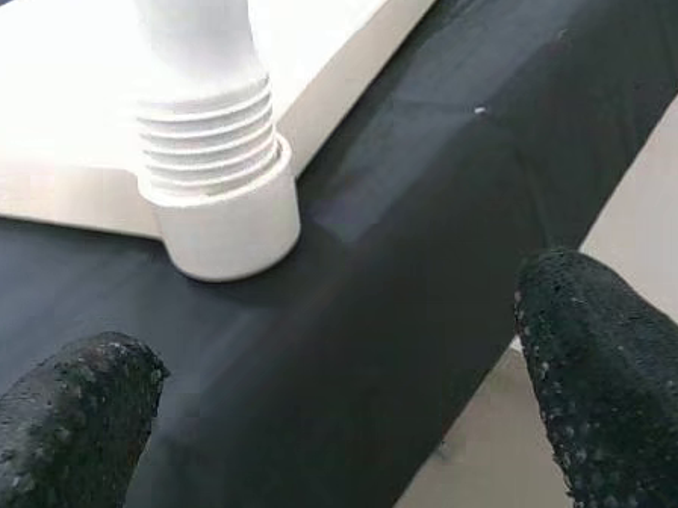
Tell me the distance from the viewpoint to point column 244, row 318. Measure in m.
0.194
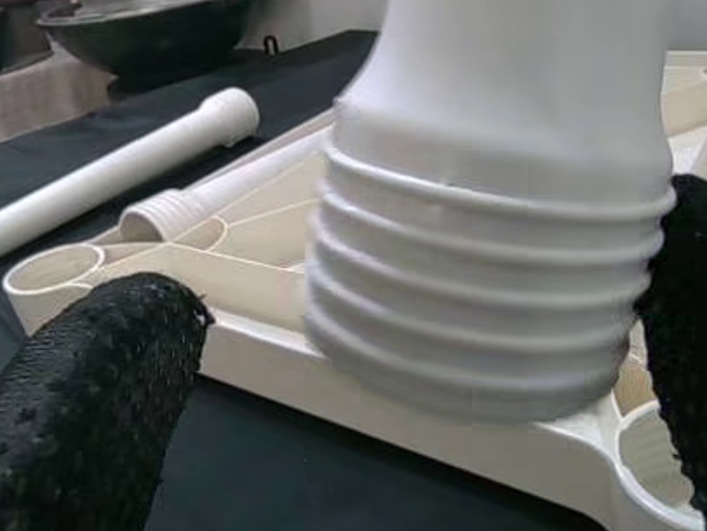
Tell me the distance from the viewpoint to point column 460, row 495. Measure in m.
0.269
